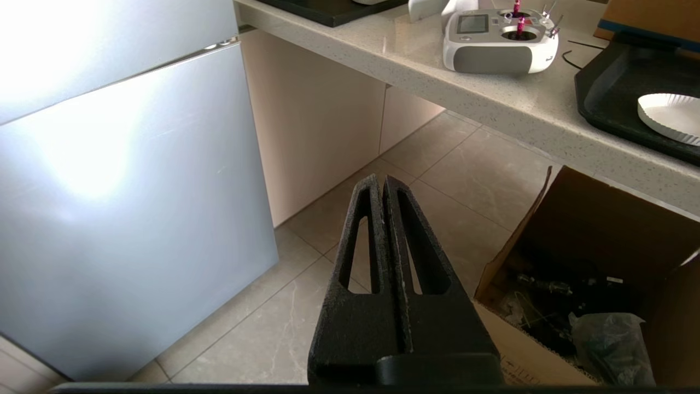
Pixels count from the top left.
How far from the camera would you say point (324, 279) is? Approximately 121.3 centimeters
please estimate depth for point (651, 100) Approximately 50.5 centimeters
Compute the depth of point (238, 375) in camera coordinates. Approximately 99.8 centimeters
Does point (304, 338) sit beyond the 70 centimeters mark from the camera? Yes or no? Yes
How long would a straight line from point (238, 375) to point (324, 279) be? Approximately 38.7 centimeters
